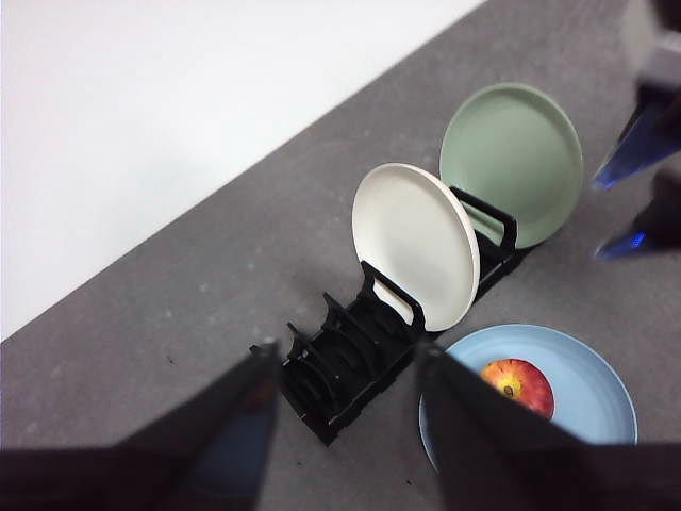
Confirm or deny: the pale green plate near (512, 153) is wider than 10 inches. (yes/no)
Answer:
no
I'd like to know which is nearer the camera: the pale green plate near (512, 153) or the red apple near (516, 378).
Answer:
the red apple
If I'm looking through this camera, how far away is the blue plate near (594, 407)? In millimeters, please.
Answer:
roughly 470 millimeters
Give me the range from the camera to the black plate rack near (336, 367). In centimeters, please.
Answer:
roughly 56.9 centimeters
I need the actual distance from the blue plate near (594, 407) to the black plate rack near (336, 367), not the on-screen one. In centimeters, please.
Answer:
roughly 27.1 centimeters
